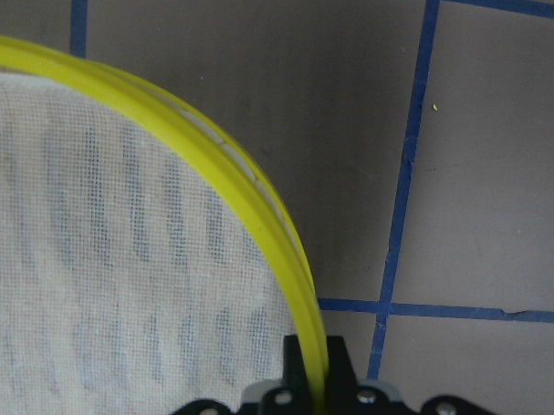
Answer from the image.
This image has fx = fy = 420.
Query: Tell me: the point at (22, 242) or the point at (545, 378), which is nearer the camera?
Result: The point at (22, 242).
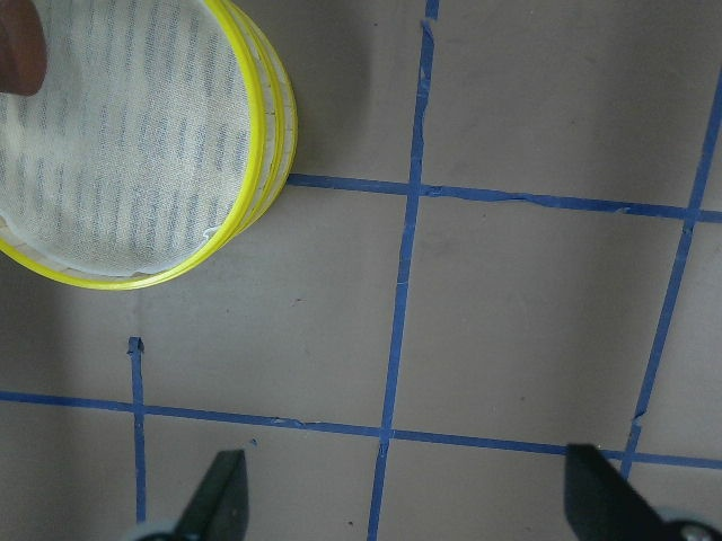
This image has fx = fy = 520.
Query: Tell me: the point at (443, 85) or the point at (292, 454), which is nearer the camera?
Result: The point at (443, 85).
